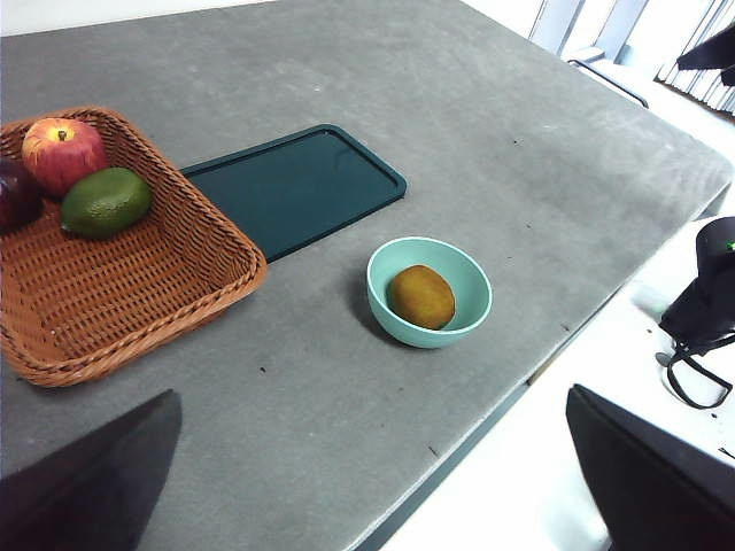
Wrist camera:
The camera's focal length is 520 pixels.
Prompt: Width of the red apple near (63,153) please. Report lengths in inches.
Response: 2.7in

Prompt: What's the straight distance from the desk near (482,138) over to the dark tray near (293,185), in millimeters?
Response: 327mm

